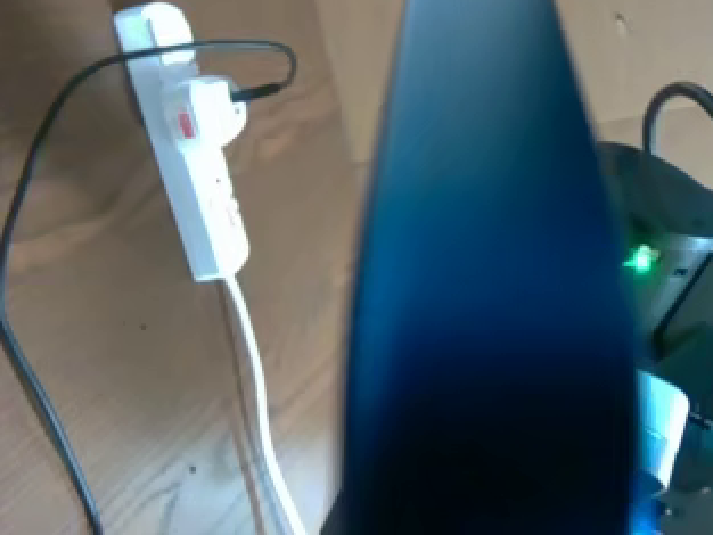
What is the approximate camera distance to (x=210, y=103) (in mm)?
542

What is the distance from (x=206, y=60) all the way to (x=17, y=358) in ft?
1.080

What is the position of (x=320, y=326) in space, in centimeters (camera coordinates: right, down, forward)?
(-3.6, 6.3, 82.1)

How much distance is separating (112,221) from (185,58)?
0.468ft

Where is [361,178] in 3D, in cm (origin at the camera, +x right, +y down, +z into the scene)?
(0.9, -12.2, 102.0)

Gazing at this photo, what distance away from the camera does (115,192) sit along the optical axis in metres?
0.521

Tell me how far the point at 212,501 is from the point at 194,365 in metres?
0.103

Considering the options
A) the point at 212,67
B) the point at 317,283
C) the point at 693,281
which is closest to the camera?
the point at 693,281

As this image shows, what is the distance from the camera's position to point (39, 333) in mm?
442

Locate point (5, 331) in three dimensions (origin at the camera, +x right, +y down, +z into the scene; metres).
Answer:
(-0.181, 0.033, 0.417)

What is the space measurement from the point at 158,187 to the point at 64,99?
0.103m

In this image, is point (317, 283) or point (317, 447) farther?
point (317, 283)

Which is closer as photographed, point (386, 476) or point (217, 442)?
point (386, 476)

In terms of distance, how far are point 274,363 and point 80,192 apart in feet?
0.898

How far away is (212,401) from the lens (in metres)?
0.598

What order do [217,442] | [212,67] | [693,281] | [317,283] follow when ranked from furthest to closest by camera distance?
[317,283]
[212,67]
[217,442]
[693,281]

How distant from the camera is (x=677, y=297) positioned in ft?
0.809

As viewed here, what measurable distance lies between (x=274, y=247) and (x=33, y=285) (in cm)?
31.5

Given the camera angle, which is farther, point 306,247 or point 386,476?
point 306,247

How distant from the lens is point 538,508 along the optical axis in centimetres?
5.0

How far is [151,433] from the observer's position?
20.51 inches

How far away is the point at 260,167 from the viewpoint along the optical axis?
2.405 ft

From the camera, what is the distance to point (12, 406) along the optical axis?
1.369ft
